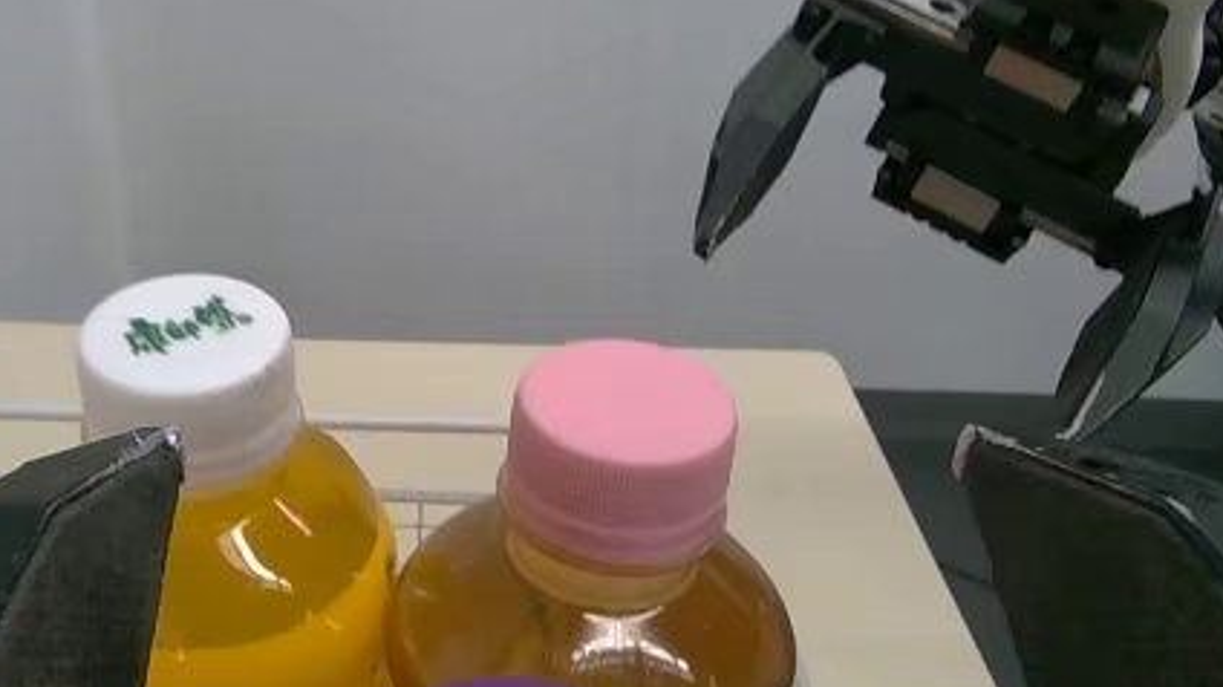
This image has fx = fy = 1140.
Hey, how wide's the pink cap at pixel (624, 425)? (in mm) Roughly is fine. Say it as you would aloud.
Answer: Thirty millimetres.
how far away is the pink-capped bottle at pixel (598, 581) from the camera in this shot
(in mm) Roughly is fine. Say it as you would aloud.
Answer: One hundred fifty-seven millimetres.
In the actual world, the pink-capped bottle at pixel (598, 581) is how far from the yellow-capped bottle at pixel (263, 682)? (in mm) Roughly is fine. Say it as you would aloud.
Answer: Fifty-two millimetres.
